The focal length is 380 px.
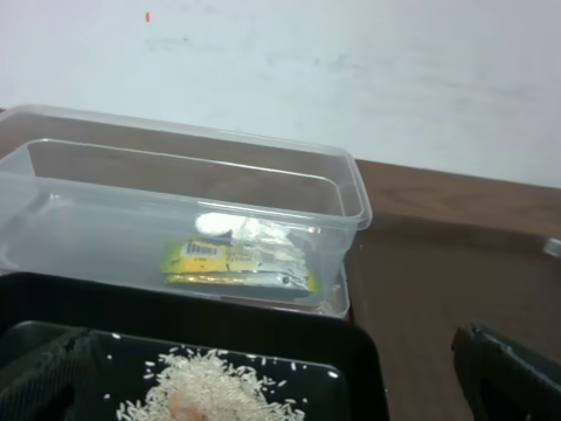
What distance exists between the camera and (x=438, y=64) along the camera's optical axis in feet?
1.793

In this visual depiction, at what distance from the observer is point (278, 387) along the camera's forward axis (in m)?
0.263

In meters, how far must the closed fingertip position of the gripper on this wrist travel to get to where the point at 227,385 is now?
0.184

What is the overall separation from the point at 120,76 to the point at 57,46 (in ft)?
0.310

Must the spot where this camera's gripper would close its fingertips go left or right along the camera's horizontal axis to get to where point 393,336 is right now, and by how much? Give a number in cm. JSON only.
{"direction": "right", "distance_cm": 9.7}

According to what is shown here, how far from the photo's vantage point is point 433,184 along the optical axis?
1.914 feet

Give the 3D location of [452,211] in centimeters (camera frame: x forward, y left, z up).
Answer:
(51.9, -23.5, -0.1)

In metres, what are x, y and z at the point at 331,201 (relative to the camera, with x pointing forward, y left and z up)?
(0.375, -0.050, 0.009)

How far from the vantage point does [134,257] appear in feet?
0.990

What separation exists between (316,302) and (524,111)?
1.581ft

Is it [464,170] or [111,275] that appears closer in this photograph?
[111,275]

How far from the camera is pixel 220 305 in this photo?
272 millimetres

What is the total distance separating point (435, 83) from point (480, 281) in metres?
0.308

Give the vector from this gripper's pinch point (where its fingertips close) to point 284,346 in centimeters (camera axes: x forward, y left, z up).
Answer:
(18.7, -0.5, -6.7)

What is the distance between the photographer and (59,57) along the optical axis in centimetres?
54.9

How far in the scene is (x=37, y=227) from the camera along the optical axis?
11.28 inches

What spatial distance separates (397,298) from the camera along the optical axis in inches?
14.06

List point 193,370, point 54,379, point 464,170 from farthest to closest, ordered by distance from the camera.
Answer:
point 464,170 → point 193,370 → point 54,379

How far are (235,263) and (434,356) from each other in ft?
0.583

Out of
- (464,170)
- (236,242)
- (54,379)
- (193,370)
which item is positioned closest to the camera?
(54,379)

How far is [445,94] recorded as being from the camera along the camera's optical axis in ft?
1.858

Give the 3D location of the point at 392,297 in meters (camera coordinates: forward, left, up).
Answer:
(0.358, -0.105, -0.082)

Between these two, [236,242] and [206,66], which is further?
[206,66]

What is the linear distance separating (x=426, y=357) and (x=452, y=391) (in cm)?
3.0

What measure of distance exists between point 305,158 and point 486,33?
1.159 feet

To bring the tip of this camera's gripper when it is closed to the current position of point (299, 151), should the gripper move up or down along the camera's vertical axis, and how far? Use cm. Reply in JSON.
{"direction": "up", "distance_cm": 9.3}

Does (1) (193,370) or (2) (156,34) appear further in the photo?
(2) (156,34)
